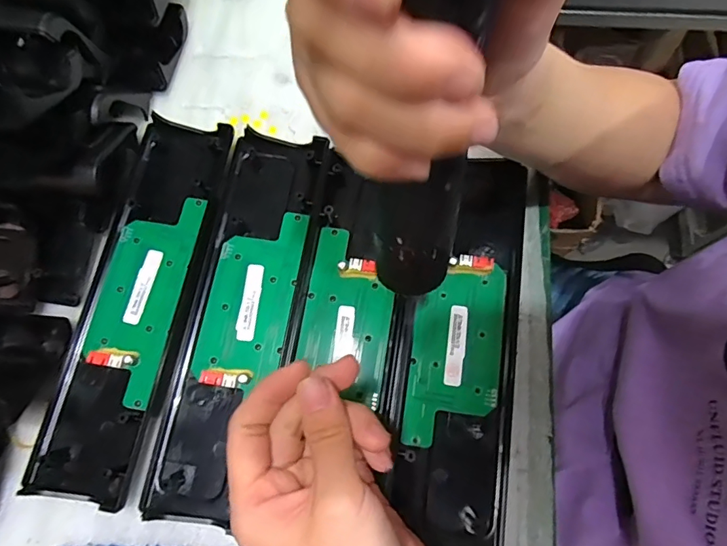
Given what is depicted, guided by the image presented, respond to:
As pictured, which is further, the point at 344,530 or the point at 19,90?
the point at 19,90

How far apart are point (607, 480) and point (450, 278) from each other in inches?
7.71

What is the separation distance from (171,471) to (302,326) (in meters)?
0.112

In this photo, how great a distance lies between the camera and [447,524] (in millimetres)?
259

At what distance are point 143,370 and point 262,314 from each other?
0.259 ft

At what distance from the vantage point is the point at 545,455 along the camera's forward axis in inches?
10.72

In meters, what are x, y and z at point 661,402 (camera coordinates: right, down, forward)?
(0.180, 0.078, 0.272)

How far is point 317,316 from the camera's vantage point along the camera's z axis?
292 mm

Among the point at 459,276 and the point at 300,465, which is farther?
the point at 459,276

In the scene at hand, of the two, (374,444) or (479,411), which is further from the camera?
(479,411)

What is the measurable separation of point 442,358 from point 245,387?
11.9 cm

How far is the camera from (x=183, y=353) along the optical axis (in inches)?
11.56

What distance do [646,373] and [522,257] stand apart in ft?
0.349

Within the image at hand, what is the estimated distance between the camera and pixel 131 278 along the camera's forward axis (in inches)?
12.05

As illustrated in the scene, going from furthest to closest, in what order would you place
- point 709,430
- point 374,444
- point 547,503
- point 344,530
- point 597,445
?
point 597,445 → point 547,503 → point 709,430 → point 374,444 → point 344,530

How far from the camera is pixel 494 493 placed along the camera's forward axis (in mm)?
261

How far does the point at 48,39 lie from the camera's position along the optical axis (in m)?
0.279

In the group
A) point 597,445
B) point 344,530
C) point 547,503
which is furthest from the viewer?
point 597,445

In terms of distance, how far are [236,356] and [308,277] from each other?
2.57 inches

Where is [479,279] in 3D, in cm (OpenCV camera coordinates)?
(7.3, 0.5, 29.2)

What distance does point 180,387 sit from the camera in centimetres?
28.7

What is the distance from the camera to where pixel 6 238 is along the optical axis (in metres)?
0.302

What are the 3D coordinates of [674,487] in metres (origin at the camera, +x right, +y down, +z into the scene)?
(0.172, 0.119, 0.246)
